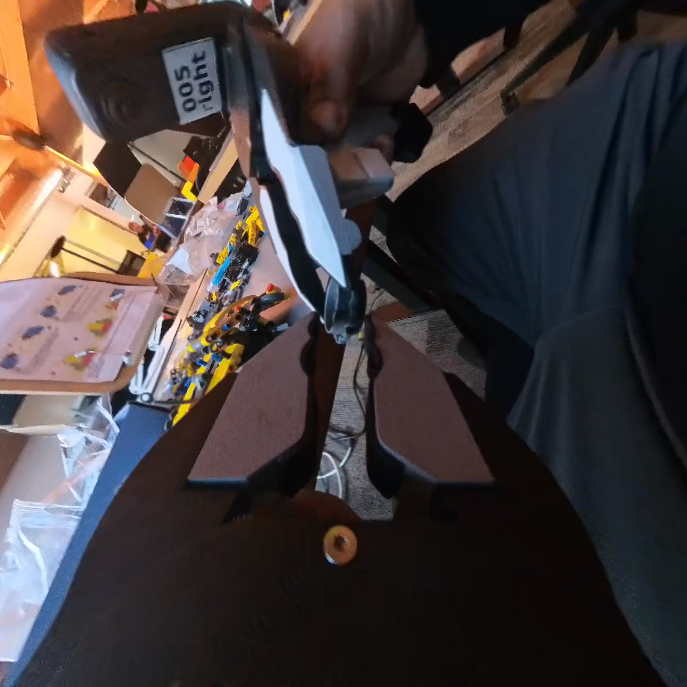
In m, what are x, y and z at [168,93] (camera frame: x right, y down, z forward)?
(-0.098, -0.140, 0.161)

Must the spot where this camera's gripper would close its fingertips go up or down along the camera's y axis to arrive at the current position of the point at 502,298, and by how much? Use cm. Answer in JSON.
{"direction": "up", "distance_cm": 3.0}

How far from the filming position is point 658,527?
12.0 centimetres

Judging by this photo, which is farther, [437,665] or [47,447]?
[47,447]

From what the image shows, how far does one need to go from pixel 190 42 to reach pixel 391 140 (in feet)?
0.395

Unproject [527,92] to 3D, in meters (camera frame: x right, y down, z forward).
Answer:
(0.675, -0.924, 1.059)

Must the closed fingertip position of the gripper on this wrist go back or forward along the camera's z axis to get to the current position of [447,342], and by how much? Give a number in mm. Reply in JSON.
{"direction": "forward", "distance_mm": 786}

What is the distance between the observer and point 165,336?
795mm

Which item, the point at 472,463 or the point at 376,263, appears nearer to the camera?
the point at 472,463

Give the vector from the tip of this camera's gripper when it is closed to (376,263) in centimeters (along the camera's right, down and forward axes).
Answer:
(10.2, -23.5, 74.4)

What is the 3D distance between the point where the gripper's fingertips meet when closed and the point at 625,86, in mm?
260

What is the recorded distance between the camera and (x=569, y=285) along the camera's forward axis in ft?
0.638

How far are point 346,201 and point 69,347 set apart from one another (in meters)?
0.694

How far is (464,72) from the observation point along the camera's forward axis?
1326mm

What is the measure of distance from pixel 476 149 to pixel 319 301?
0.244 meters

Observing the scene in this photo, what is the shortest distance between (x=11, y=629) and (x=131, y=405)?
227 millimetres

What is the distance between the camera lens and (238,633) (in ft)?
0.133

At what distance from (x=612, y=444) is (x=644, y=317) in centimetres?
6.4

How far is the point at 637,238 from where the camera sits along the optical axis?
6.09 inches

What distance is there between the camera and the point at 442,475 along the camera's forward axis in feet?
0.212

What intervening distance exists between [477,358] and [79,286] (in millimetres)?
1006

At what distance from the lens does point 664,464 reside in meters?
0.125

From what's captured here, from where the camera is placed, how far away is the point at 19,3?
3.377m

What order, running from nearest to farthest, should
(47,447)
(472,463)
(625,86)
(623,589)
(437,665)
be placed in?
(437,665)
(472,463)
(623,589)
(625,86)
(47,447)

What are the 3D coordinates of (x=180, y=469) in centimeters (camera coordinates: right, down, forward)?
(-3.7, 2.9, 6.6)

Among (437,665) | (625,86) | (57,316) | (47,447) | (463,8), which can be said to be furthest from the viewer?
(57,316)

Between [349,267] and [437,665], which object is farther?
[349,267]
